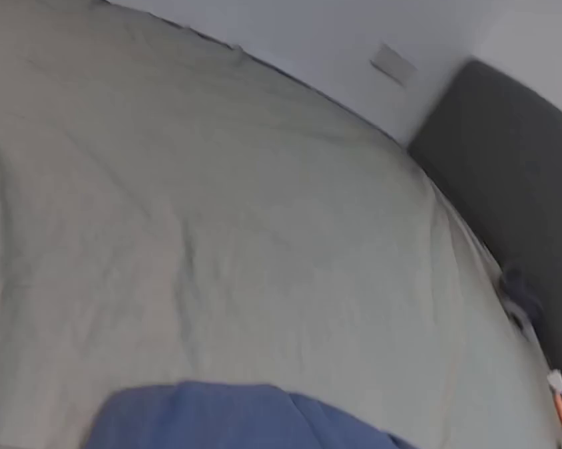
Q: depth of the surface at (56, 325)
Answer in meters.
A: 0.207 meters
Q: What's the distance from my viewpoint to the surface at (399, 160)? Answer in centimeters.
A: 126.0 centimeters
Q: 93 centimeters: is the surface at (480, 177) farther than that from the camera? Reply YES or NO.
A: YES
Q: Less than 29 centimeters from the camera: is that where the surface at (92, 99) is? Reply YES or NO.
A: NO
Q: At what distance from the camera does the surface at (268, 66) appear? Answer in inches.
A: 52.5 inches
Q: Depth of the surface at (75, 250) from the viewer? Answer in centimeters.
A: 26.3 centimeters
